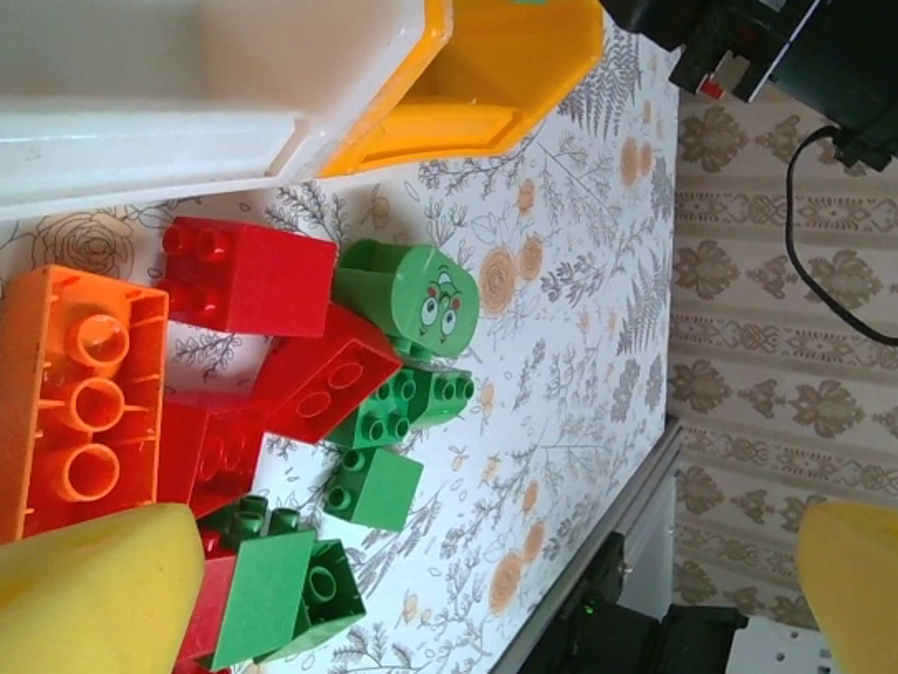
### Were the white bin at 169,10 exchanged with an item placed at the very middle of the picture, in which direction, left or right, would the white bin at 169,10 be carried?
right

### Which way should the gripper drift, right or left, to steer clear of the orange brick at 70,399?
right

### Would you be wrong to say the orange brick at 70,399 is in neither the centre nor the left of the picture?
yes

